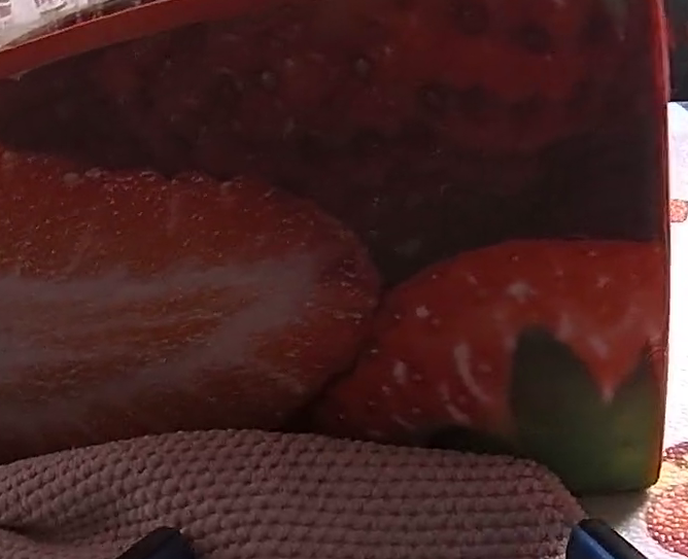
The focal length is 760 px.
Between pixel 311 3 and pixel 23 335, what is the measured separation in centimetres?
11.6

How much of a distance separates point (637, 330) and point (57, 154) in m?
0.130

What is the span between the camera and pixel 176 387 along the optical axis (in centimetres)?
18.7

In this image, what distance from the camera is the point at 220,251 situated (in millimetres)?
164

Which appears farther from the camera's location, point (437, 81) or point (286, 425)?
point (286, 425)

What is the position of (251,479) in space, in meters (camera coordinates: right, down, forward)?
(-0.021, 0.044, 0.165)

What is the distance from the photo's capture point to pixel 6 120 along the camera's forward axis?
6.27 inches

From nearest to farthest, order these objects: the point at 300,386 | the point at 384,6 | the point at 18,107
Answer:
the point at 384,6 < the point at 18,107 < the point at 300,386

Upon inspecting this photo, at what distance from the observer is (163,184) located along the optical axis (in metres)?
0.159

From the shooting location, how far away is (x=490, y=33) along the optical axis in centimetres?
12.9

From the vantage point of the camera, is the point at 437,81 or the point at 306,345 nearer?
the point at 437,81

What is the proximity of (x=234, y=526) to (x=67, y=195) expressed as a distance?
8.2 centimetres

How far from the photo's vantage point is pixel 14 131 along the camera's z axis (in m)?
0.160

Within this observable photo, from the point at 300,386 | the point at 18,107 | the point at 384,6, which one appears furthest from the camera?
the point at 300,386

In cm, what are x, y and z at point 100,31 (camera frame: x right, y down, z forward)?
(-4.9, -5.1, 14.5)

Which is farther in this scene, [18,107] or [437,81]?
[18,107]

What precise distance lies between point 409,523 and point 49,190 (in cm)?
10.8

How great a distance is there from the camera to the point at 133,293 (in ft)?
0.575

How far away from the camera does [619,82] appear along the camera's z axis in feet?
0.420

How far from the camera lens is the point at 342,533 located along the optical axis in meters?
0.155

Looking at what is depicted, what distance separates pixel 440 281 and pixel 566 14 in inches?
2.36

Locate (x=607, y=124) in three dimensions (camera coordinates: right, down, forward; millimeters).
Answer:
(47, -29, 132)
